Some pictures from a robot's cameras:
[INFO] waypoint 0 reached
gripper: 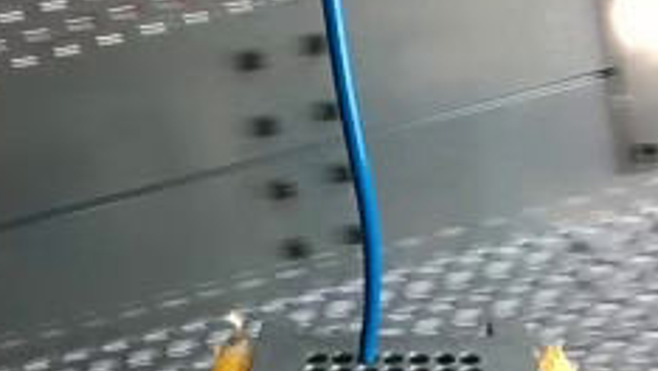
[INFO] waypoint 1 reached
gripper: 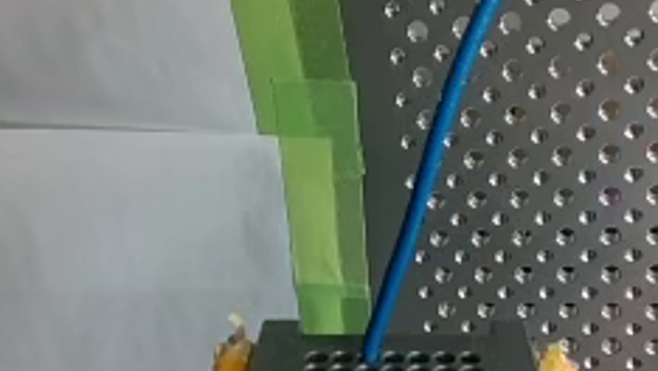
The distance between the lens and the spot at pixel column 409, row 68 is thirty-eight centimetres.
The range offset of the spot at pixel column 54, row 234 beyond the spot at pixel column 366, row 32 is ten centimetres.
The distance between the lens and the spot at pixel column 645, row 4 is thirty-four centimetres.
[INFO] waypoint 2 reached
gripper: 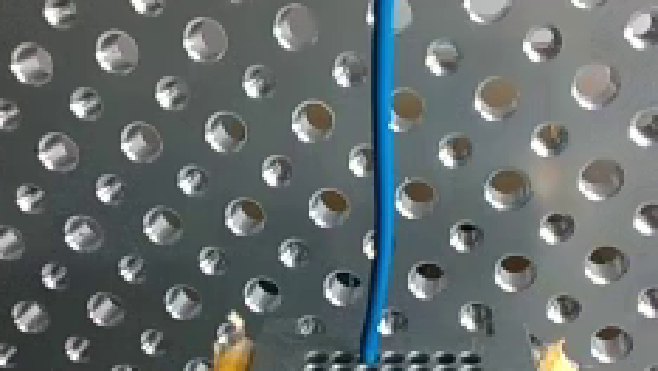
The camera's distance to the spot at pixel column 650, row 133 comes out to eighteen centimetres.
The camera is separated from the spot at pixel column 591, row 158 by eighteen centimetres.
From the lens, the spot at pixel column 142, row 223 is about twenty centimetres away.
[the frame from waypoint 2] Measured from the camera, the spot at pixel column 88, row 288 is twenty-one centimetres away.
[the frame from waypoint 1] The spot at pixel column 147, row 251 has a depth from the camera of forty-seven centimetres.
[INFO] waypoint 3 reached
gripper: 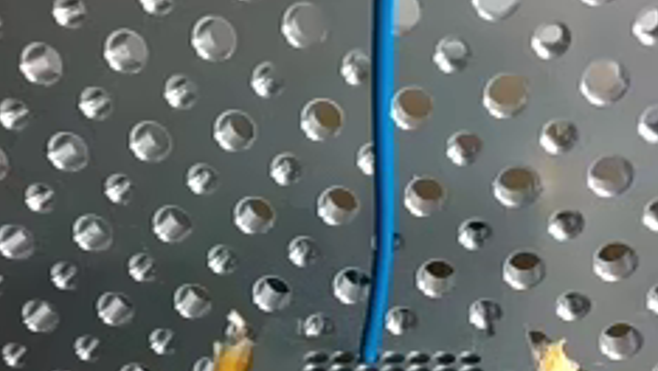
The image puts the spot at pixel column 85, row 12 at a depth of nineteen centimetres.
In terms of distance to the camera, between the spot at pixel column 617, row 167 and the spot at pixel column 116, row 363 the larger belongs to the spot at pixel column 116, row 363.
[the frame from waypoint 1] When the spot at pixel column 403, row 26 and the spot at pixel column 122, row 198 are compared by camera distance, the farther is the spot at pixel column 122, row 198.
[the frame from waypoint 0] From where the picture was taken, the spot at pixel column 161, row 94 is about forty centimetres away.
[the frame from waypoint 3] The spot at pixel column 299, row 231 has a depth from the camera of twenty centimetres.
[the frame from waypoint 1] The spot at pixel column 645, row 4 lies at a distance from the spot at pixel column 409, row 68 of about ten centimetres.
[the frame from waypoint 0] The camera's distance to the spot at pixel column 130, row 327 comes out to forty-two centimetres.
